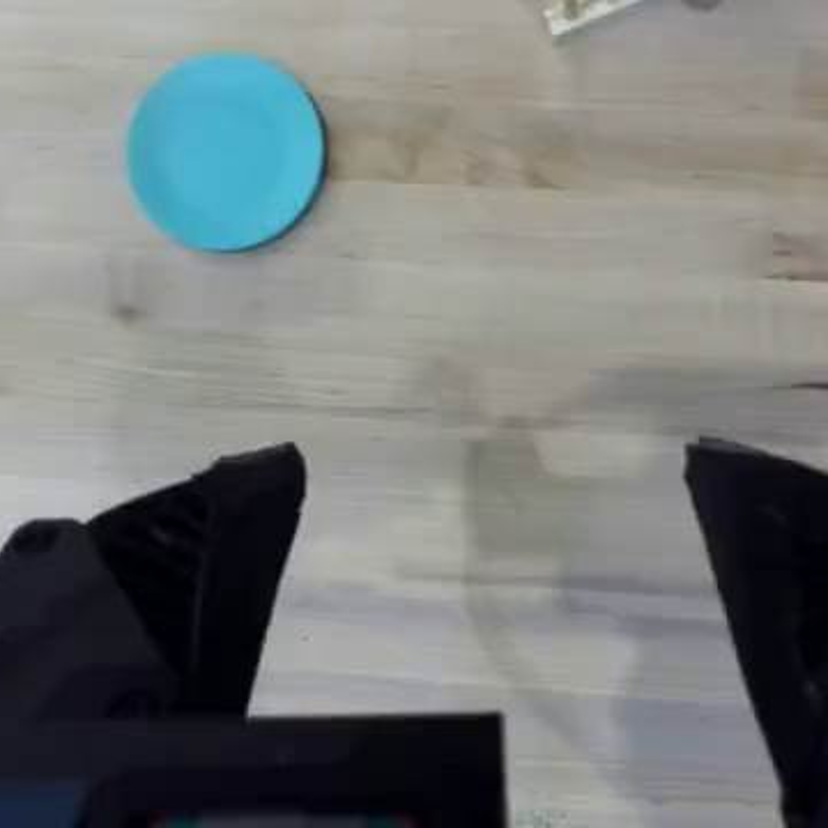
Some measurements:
<question>Find the distance between the teal plate seen at <226, 150> and the camera. Report lengths in centimeters. A rough figure will do. Reply in plain English.</question>
<answer>The photo places the teal plate seen at <226, 150> at a depth of 49 centimetres.</answer>
<question>Is the width of the teal plate seen at <226, 150> above 6 centimetres? Answer yes or no.</question>
<answer>yes</answer>
